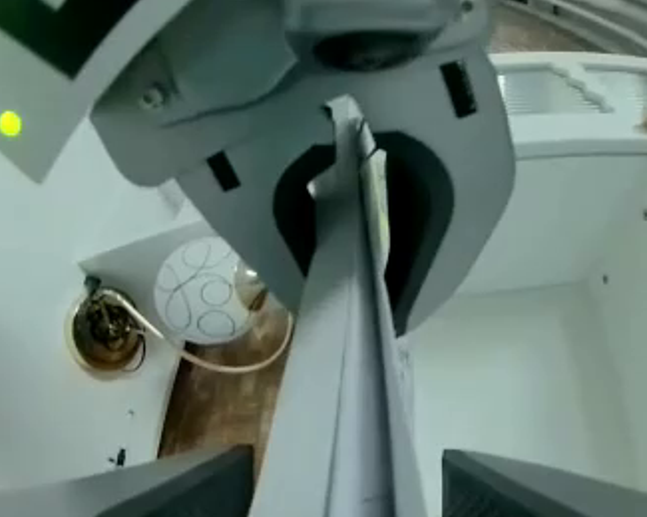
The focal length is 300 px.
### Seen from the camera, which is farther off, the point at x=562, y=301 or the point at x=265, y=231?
point at x=562, y=301

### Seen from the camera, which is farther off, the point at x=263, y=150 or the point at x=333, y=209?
point at x=333, y=209

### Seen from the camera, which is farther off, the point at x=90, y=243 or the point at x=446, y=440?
point at x=90, y=243

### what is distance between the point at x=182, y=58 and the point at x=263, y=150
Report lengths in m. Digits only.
0.037

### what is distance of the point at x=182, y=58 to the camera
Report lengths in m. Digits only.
0.071

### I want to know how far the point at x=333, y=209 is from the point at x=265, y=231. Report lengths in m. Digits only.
0.031

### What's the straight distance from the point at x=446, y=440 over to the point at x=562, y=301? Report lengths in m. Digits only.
0.277

